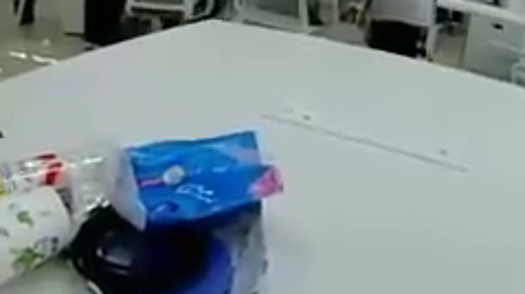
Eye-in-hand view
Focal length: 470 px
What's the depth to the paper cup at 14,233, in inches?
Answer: About 11.5 inches.
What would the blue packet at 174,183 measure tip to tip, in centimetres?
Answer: About 13.0 centimetres.
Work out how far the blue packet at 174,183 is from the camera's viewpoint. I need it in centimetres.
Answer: About 35.3 centimetres.
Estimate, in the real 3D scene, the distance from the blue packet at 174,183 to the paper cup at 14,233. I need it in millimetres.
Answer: About 126 millimetres.
